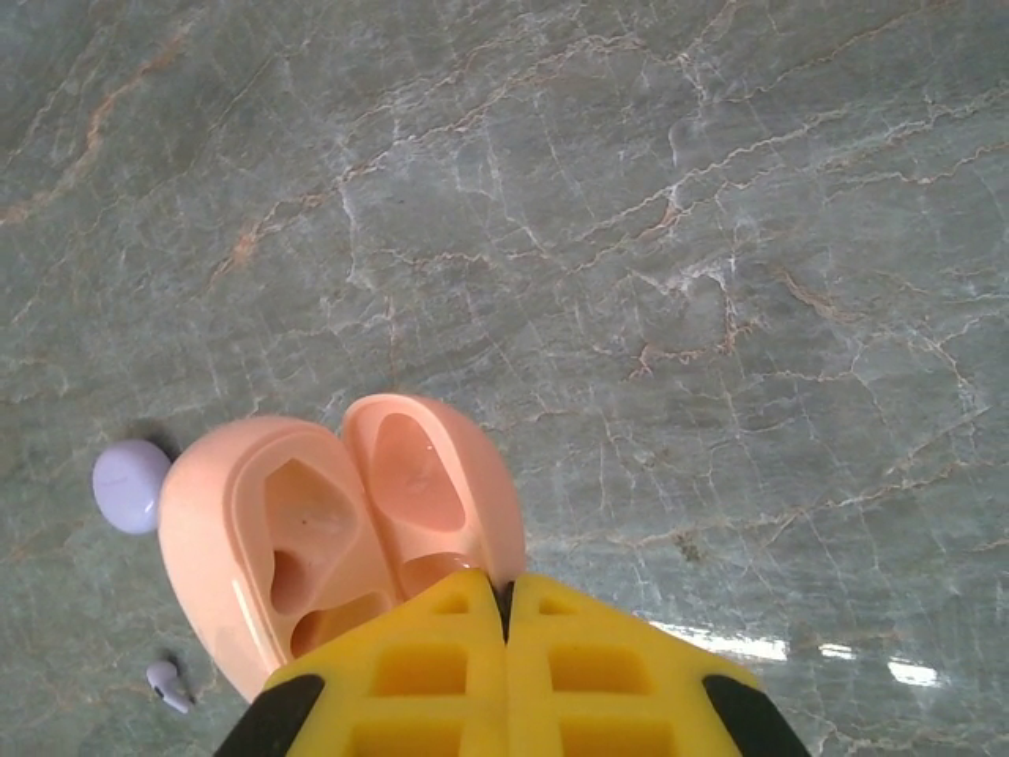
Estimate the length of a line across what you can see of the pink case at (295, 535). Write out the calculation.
Physical size ≈ 4.7 cm
Edges: (176, 590), (493, 446)
Size in pixels = √((493 − 176)² + (590 − 446)²) = 348 px
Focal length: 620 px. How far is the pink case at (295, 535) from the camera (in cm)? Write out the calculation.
Depth = focal length × physical size / size in pixels = 620 × 4.7 / 348 = 8.4 cm
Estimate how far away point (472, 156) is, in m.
0.24
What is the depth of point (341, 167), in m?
0.26
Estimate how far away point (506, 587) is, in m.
0.09
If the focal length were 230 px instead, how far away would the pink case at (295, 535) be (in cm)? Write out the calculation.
Depth = focal length × physical size / size in pixels = 230 × 4.7 / 348 = 3.1 cm
